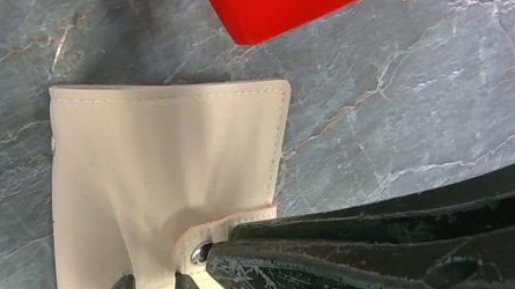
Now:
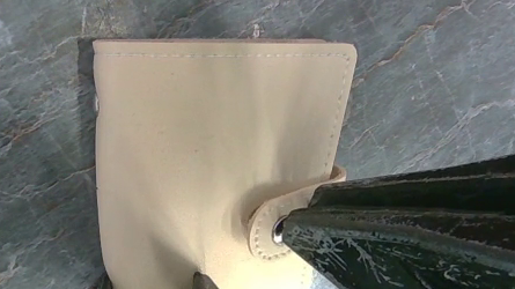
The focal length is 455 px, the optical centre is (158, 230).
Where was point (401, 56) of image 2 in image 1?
[327, 132]
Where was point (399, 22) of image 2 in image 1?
[325, 104]
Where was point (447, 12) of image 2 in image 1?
[365, 95]
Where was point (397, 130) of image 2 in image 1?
[326, 194]
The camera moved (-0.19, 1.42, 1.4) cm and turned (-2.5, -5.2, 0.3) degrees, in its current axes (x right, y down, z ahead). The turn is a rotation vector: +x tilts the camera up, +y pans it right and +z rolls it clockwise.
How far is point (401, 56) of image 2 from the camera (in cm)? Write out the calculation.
In image 1: (327, 132)
Lens distortion: small
Corrected for the turn = (327, 132) rotated by (2.5, 5.2, -0.3) degrees = (377, 106)
Disparity in y = 106 - 56 = 50 px
Pixels from centre = 106 - 230 = -124 px
Depth = (focal length * move down - pixels from centre * move ahead) / disparity = (455 * 1.42 - (-124) * 1.4) / 50 = (646.1 - (-173.6)) / 50 = 819.7 / 50 = 16.4 cm
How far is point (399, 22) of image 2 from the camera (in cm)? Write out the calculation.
In image 1: (325, 104)
Lens distortion: small
Corrected for the turn = (325, 104) rotated by (2.5, 5.2, -0.3) degrees = (376, 76)
Disparity in y = 76 - 22 = 54 px
Pixels from centre = 76 - 230 = -154 px
Depth = (focal length * move down - pixels from centre * move ahead) / disparity = (455 * 1.42 - (-154) * 1.4) / 54 = (646.1 - (-215.6)) / 54 = 861.7 / 54 = 16.0 cm
